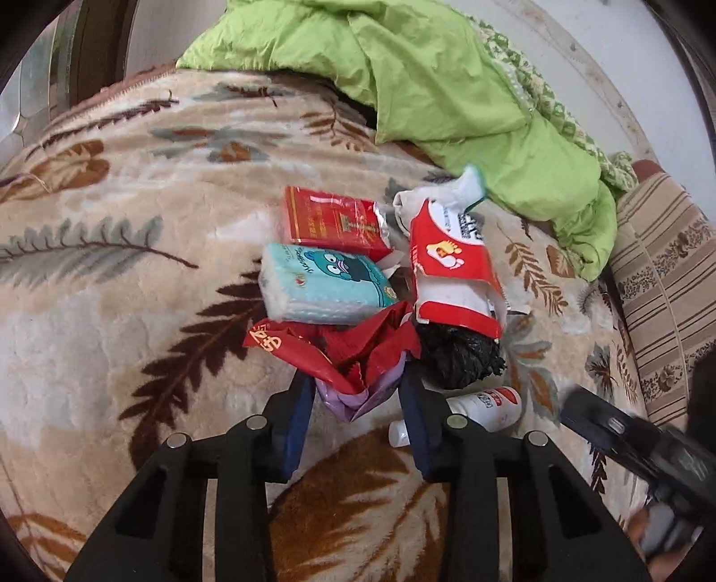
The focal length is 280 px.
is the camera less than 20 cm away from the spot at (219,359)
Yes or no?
Yes.

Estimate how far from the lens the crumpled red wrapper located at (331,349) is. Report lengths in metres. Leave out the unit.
0.111

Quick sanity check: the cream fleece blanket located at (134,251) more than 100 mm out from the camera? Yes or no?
Yes.

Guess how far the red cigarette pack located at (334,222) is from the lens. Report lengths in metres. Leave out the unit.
0.185

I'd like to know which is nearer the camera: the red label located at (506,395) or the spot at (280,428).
spot at (280,428)

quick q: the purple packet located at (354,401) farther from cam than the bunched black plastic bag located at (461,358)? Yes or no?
No.

